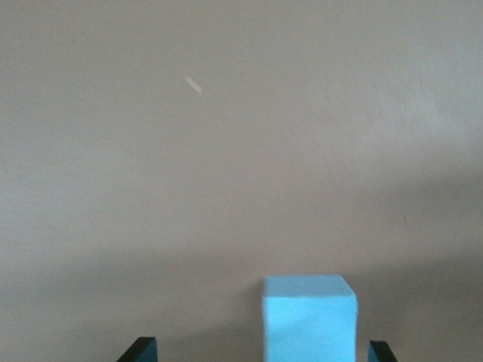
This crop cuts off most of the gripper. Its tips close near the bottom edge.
Robot, how far are your fingertips from the matte sky-blue cube @ (309, 331)? No need to be exact. Say it as you would aloud.
Seven centimetres.
